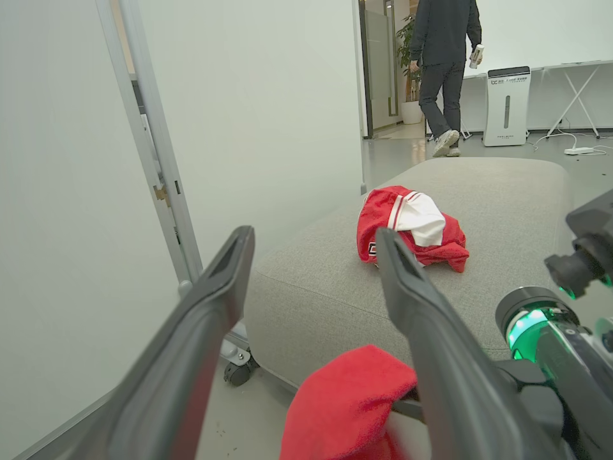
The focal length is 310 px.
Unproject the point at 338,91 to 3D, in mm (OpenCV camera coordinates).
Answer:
(134, -569, 1270)

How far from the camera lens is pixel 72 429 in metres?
0.671

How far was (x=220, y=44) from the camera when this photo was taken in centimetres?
81.2

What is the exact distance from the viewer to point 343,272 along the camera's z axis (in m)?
0.555

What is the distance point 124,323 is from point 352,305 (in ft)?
1.804

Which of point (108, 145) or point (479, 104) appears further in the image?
point (479, 104)

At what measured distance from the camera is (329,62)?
1.189 m

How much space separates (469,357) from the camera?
0.206ft

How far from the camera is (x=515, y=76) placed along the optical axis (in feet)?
8.991

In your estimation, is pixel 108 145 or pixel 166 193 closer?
pixel 108 145

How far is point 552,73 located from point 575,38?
0.321 meters

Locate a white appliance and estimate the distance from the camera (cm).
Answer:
(506, 106), 287.6 cm

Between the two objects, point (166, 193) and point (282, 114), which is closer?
point (166, 193)

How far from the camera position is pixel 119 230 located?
2.256ft

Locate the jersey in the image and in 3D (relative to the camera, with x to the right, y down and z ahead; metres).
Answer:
(408,227), at (0.155, -0.005, 0.478)

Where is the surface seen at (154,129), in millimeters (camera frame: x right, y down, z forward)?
(-354, -235, 718)

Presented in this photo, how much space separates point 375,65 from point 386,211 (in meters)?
4.655

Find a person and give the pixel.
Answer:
(445, 64)

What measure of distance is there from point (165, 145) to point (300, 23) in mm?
665

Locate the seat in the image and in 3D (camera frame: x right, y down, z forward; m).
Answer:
(503,191), at (0.502, -0.097, 0.790)

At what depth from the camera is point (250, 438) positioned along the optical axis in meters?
0.648
